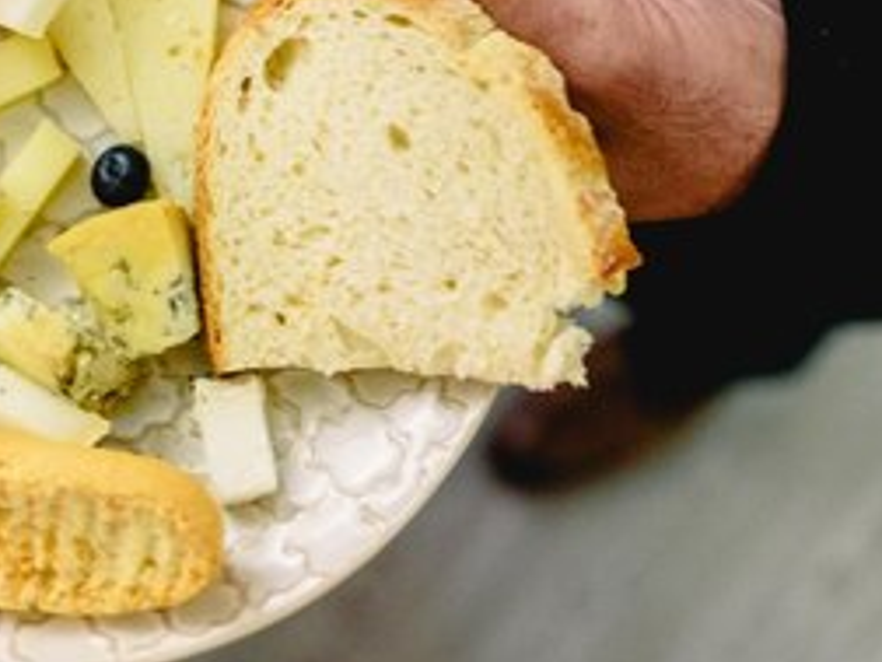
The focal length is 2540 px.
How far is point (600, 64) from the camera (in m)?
0.575
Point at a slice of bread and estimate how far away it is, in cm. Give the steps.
Position in the image: (397, 187)
Edges: (236, 29), (582, 366)
Span in pixels = √((582 − 236)² + (366 − 29)²) = 483 px
Physical span ≈ 10.8 cm
Depth = focal length × physical span ÷ span in pixels = 2540 × 10.8 ÷ 483 = 56.8 cm
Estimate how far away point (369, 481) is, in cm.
56.6
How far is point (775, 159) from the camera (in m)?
0.600
